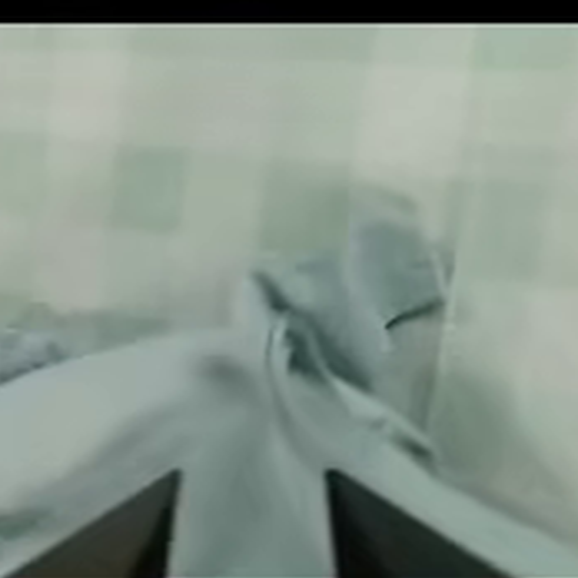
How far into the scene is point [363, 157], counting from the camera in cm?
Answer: 29.6 centimetres.
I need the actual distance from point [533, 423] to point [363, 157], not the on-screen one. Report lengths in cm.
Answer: 11.8 centimetres.
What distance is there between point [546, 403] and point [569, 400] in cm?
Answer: 0.8 centimetres.
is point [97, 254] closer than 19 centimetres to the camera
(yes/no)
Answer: No.
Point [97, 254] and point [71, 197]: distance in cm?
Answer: 2.9 centimetres.
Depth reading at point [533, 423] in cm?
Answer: 28.3 centimetres.
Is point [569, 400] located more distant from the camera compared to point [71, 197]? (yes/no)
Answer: No.
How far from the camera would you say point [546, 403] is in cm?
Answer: 28.1 centimetres.
